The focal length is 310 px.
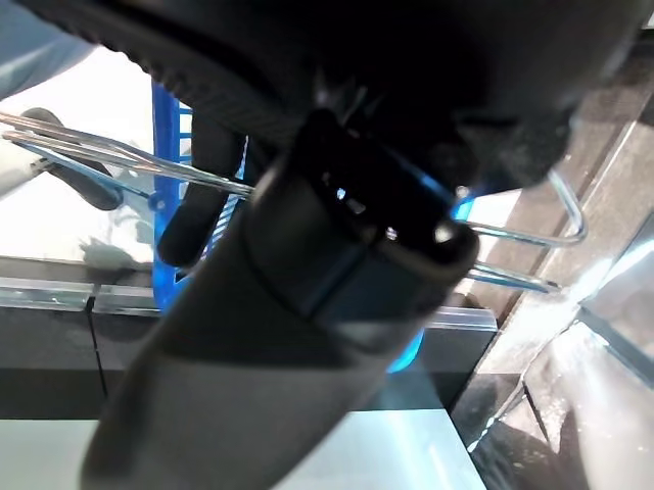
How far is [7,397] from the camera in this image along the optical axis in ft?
1.764

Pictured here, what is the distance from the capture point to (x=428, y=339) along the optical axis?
2.052 feet

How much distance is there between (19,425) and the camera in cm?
54.9

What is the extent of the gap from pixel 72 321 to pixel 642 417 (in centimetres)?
99.8

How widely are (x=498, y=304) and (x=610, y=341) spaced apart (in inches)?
8.10

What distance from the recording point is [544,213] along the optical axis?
1.906ft

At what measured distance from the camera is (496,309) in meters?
0.666

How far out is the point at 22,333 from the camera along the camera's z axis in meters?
0.481

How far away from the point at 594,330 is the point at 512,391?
245 mm

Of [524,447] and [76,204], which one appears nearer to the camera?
[76,204]

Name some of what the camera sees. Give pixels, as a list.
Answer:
- wire handle (530, 241)

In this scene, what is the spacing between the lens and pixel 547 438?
68.5cm

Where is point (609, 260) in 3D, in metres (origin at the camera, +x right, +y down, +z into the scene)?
(0.541, 0.000, 0.585)

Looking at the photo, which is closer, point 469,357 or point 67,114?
point 67,114

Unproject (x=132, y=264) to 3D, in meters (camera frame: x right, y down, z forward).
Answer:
(-0.371, 0.008, 0.575)

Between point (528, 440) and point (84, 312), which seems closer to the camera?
point (84, 312)

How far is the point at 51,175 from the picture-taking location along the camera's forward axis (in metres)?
0.485

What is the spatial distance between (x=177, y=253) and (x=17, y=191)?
23.50 inches
